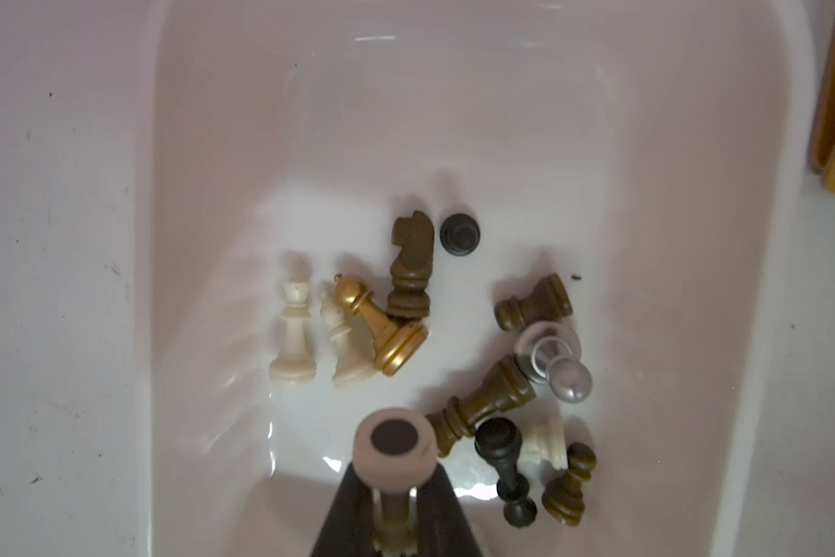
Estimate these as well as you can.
The Euclidean distance from the gripper fingertips to the white pawn seen at column 294, row 367 is 9 cm.
